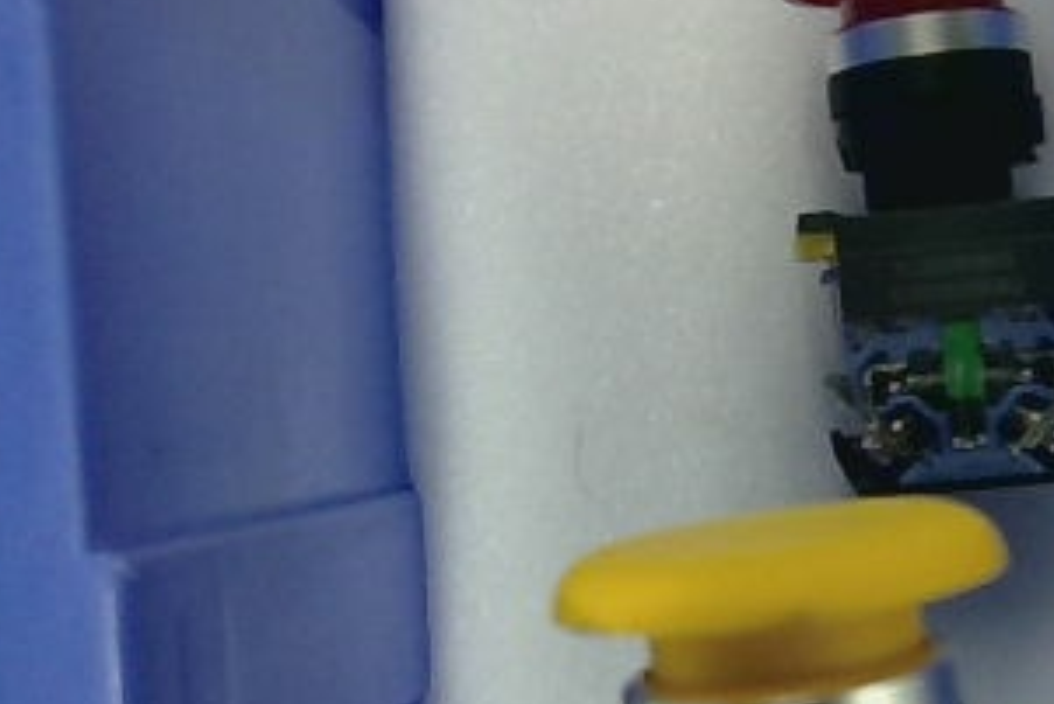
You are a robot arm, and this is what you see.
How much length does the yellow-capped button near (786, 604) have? About 1.4 in
